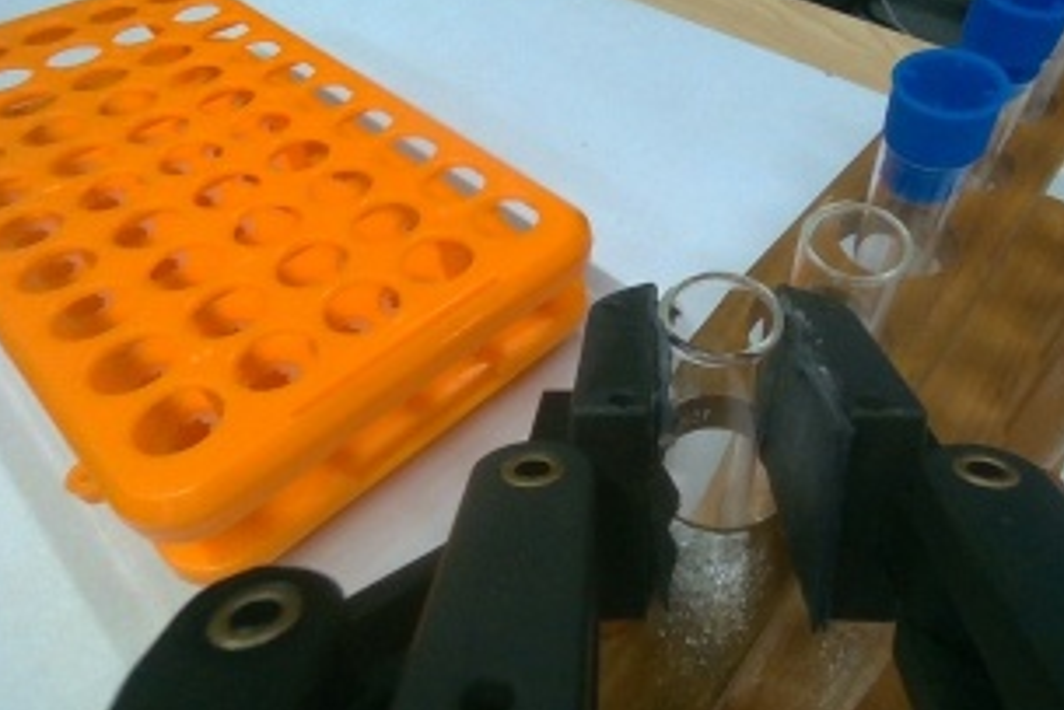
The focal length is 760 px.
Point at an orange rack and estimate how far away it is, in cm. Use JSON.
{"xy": [267, 274], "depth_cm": 18.6}
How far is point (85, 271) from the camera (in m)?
0.194
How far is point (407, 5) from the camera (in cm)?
39.2
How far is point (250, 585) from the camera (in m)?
0.060
